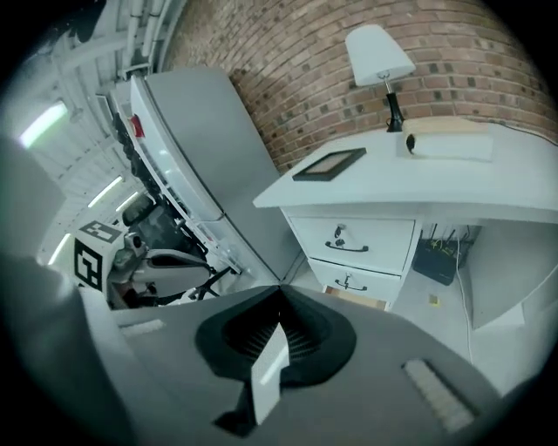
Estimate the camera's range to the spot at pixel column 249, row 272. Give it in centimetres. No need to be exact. about 118 centimetres
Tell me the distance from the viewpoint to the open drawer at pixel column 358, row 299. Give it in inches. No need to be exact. about 21 inches
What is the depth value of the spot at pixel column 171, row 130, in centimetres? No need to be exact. about 40 centimetres
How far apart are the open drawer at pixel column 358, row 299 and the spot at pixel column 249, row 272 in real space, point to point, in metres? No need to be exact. about 0.94 metres
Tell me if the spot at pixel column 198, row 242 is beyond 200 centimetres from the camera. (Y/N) N
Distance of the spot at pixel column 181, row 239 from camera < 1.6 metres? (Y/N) Y
